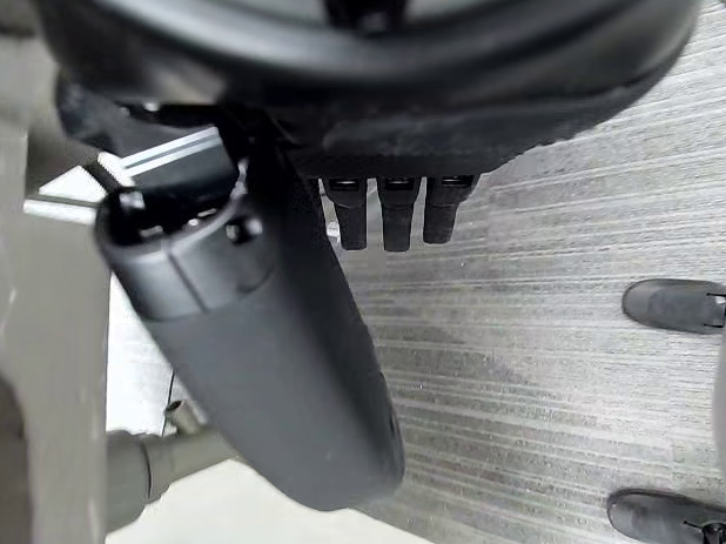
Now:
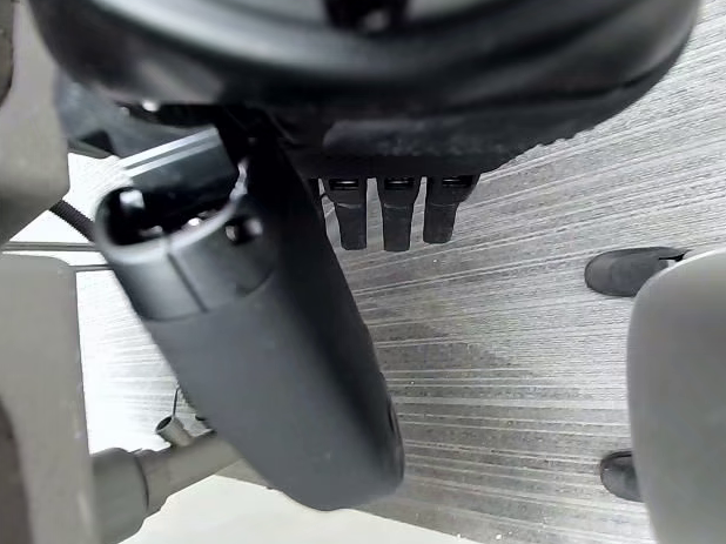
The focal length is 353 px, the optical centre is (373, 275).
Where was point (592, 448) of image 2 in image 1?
[602, 480]
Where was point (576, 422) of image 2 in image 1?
[589, 451]
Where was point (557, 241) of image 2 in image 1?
[597, 260]
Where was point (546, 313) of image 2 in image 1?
[575, 334]
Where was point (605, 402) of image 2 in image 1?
[623, 435]
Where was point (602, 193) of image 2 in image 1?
[653, 216]
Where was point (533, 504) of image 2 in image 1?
[532, 528]
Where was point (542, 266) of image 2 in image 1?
[577, 284]
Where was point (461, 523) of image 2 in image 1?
[452, 536]
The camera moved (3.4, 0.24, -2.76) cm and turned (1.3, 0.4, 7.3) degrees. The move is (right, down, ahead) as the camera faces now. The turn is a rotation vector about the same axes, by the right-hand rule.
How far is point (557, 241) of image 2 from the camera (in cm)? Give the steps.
Match in image 1: (597, 260)
Lens distortion: small
Without the rotation = (597, 260) rotated by (-1.3, -0.4, -7.3) degrees = (590, 240)
Disparity in x = 590 - 557 = 33 px
Pixels from centre = 590 - 373 = 217 px
Depth = (focal length * move right - pixels from centre * move ahead) / disparity = (353 * 3.4 - 217 * (-2.76)) / 33 = (1200.2 - (-598.92)) / 33 = 1799.12 / 33 = 54.5 cm
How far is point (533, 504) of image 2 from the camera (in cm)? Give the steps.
Match in image 1: (532, 528)
Lens distortion: small
Without the rotation = (532, 528) rotated by (-1.3, -0.4, -7.3) degrees = (563, 517)
Disparity in x = 563 - 533 = 30 px
Pixels from centre = 563 - 373 = 190 px
Depth = (focal length * move right - pixels from centre * move ahead) / disparity = (353 * 3.4 - 190 * (-2.76)) / 30 = (1200.2 - (-524.4)) / 30 = 1724.6 / 30 = 57.5 cm
